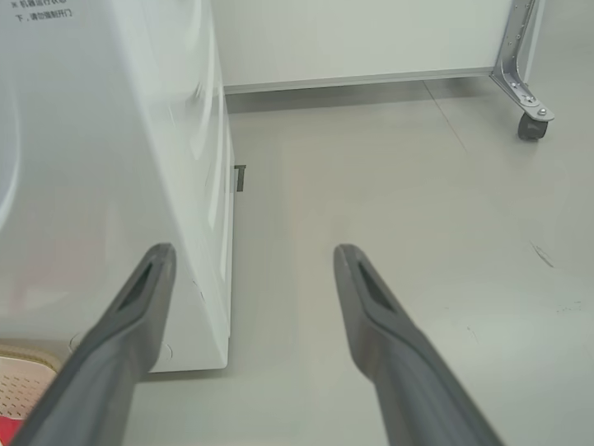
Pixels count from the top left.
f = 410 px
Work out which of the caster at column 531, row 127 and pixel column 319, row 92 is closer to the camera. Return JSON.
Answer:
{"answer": "caster at column 531, row 127"}
